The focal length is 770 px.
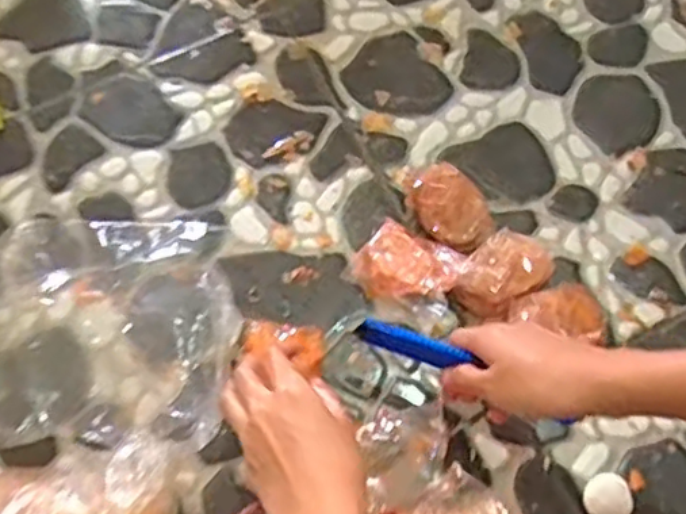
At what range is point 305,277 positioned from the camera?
597 millimetres

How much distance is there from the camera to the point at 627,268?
59.8 centimetres

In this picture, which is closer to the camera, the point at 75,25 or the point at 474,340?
the point at 474,340

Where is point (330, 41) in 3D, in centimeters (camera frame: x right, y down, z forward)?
(-1.1, -18.8, 67.9)

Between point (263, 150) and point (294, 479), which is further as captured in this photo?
point (263, 150)

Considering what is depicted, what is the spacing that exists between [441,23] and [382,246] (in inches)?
8.89

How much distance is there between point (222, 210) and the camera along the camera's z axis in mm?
622

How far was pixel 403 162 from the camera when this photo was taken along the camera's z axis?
640 millimetres

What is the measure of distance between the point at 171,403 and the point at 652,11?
522 millimetres

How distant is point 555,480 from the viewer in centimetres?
54.1

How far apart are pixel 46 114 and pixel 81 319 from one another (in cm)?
18.8

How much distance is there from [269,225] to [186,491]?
0.692 ft

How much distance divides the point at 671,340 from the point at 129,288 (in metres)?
0.41

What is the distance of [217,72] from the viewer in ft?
2.20

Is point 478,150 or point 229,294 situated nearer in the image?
point 229,294

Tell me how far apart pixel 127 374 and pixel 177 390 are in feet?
0.13

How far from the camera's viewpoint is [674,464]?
54.0cm

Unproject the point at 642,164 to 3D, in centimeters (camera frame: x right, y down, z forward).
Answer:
(24.1, -7.4, 62.8)

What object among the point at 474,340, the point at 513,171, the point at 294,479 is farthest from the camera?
the point at 513,171

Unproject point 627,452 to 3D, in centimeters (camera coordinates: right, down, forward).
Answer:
(20.0, 13.8, 54.6)

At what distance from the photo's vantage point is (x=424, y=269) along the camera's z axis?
0.57 meters

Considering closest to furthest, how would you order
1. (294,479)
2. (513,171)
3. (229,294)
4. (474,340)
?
(294,479) → (474,340) → (229,294) → (513,171)

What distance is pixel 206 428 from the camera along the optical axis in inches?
20.67
